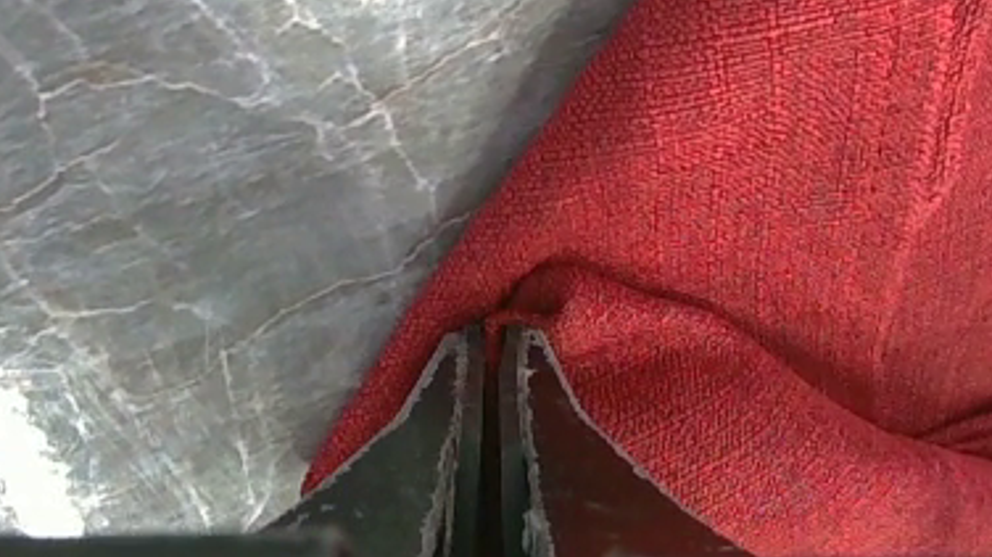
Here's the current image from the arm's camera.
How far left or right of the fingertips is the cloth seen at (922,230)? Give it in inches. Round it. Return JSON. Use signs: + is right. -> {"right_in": 3}
